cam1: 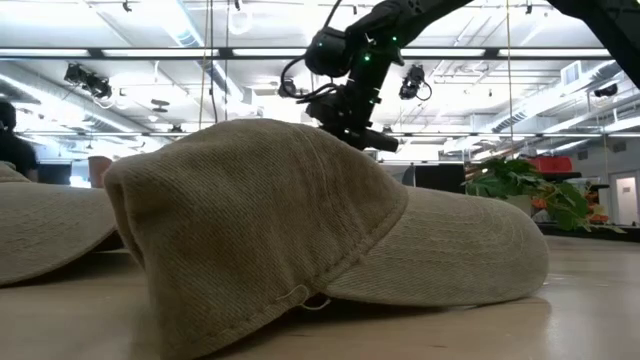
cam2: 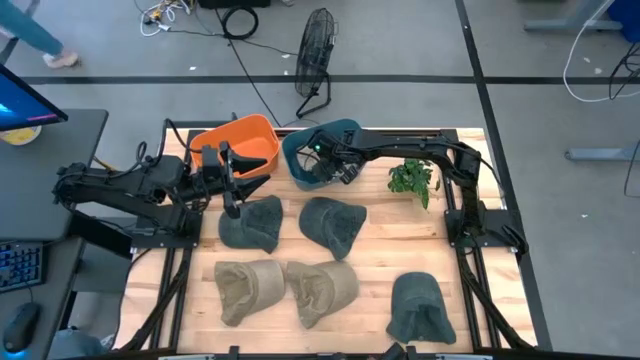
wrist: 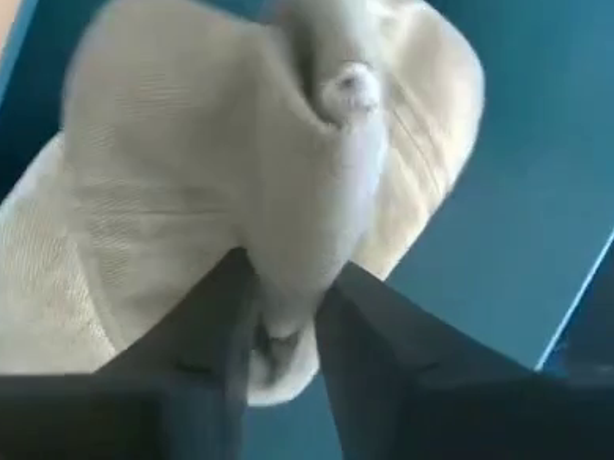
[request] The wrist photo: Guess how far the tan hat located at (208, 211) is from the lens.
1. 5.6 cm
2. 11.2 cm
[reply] 2
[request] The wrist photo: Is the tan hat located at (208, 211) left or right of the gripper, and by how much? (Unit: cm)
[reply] left by 1.7 cm
